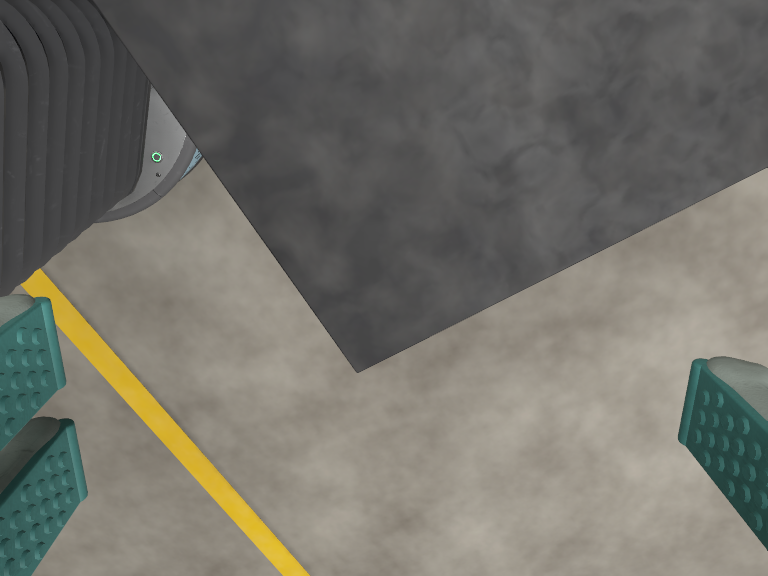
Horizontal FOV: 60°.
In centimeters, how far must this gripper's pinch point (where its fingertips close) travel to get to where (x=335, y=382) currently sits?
158.0

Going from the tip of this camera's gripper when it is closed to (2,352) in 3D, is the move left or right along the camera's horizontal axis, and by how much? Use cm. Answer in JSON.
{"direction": "left", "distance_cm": 6.1}

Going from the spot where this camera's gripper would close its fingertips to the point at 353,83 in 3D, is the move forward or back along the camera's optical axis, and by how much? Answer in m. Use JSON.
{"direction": "forward", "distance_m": 0.349}

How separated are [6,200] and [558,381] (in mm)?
1320

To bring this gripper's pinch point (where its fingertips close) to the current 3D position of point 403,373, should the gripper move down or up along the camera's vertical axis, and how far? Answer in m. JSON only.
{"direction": "down", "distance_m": 0.194}

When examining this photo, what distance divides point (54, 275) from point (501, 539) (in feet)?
4.573

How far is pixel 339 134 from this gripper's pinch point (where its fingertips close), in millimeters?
391

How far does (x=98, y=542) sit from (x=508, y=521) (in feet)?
3.895

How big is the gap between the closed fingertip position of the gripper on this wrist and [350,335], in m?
0.439

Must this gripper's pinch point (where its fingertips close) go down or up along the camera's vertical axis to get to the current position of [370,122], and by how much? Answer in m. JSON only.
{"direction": "up", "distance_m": 0.145}

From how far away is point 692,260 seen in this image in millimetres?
1544

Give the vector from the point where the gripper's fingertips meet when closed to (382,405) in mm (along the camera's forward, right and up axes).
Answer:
(1590, -3, -283)

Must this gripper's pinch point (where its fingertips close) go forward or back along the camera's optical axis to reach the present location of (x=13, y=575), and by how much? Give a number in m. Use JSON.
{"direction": "back", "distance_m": 0.020}

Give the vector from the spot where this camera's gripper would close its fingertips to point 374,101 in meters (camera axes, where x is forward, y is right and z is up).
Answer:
(0.355, -0.006, 0.158)

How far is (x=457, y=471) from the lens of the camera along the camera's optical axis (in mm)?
1812

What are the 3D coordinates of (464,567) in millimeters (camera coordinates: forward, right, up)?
(1965, 238, -828)

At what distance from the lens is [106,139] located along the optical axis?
1.002 m

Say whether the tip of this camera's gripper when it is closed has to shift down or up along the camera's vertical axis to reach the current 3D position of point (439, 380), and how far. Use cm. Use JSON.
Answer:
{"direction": "down", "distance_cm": 21.3}

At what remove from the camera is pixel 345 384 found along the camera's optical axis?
66.69 inches

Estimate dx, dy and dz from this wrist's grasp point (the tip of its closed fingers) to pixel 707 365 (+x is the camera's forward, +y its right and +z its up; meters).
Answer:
(-0.006, 0.062, 0.007)
